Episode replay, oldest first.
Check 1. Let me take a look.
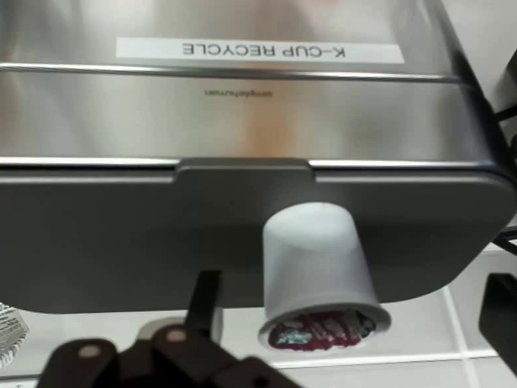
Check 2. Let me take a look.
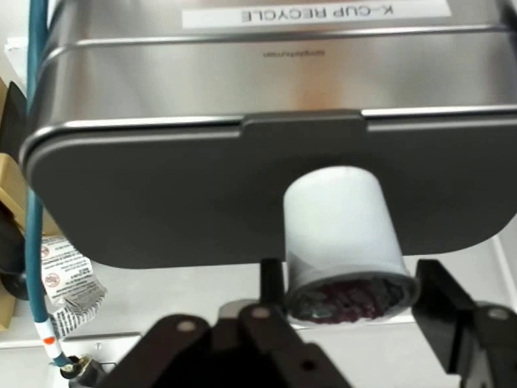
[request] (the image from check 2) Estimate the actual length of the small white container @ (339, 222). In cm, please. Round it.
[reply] 6
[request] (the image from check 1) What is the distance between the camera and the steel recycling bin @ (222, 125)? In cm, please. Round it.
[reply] 18
